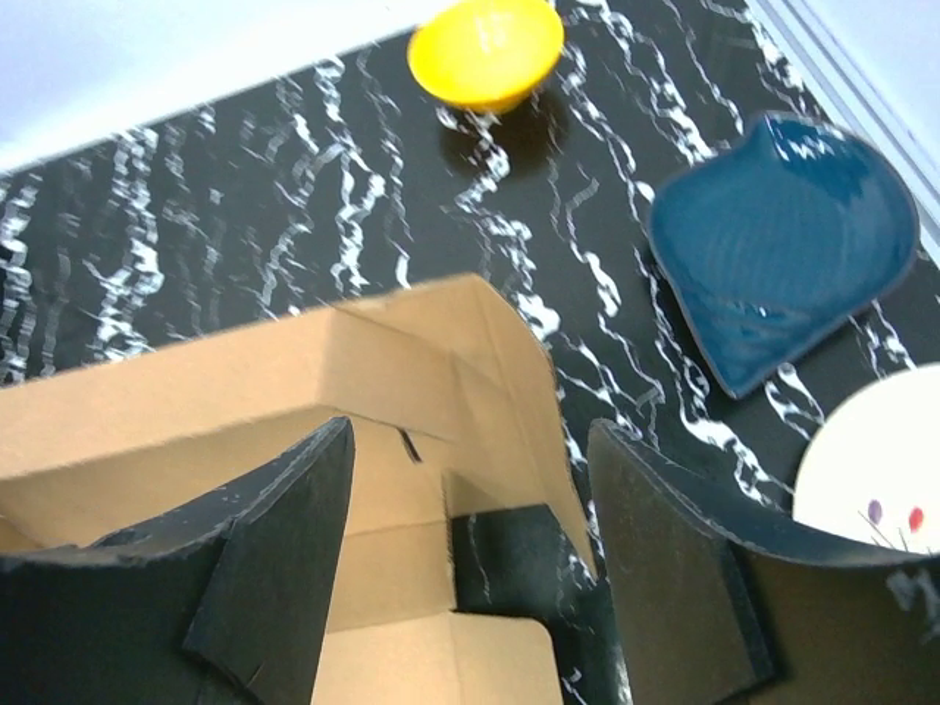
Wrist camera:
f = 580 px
the depth at the box at pixel (x=442, y=381) in m?
=> 0.262 metres.
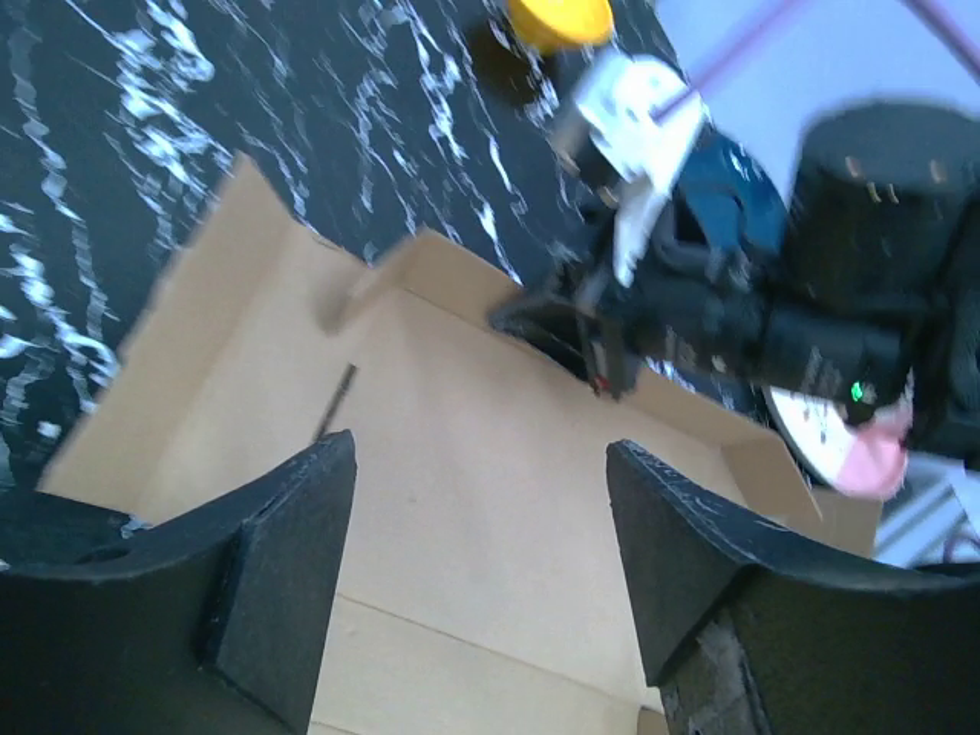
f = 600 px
the depth at the cardboard at pixel (x=481, y=539) in m?
=> 0.365 metres.
